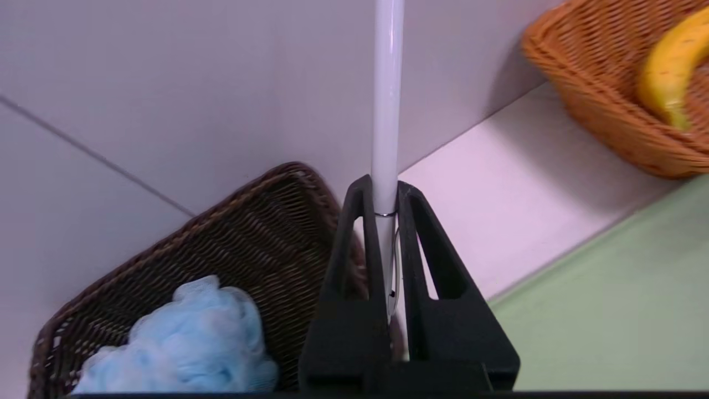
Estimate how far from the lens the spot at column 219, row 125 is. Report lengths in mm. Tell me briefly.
Its depth is about 264 millimetres.
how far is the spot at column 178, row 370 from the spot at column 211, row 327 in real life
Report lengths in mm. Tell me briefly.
Somewhere around 34 millimetres.
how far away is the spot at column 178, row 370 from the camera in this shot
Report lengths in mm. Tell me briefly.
It's 233 millimetres away.
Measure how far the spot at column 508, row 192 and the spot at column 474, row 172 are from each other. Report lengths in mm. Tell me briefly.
Approximately 40 millimetres.
